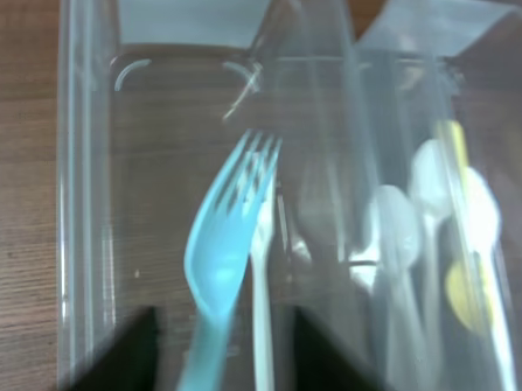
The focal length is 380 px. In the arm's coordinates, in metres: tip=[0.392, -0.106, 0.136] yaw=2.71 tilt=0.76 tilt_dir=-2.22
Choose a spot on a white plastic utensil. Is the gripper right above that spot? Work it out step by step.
White plastic utensil: pixel (264, 231)
Where the gripper would land: (178, 308)
Error right in the picture ≈ 0.054 m
Error up in the picture ≈ 0.049 m
Picture right, in the arm's axes = (cos(yaw), sin(yaw)) = (cos(2.71), sin(2.71)) = (-0.908, 0.418)
Picture up, in the arm's axes = (-sin(yaw), cos(yaw)) = (-0.418, -0.908)
Move = error right × picture right + error up × picture up = 0.054 × (-0.908, 0.418) + 0.049 × (-0.418, -0.908) = (-0.070, -0.022) m
New position = tip + move = (0.392, -0.106) + (-0.070, -0.022) = (0.322, -0.128) m
Length of the move = √((-0.070)² + (-0.022)²) = 0.073 m
Lined up (within 0.02 m)? 0.073 ≥ 0.02, so no
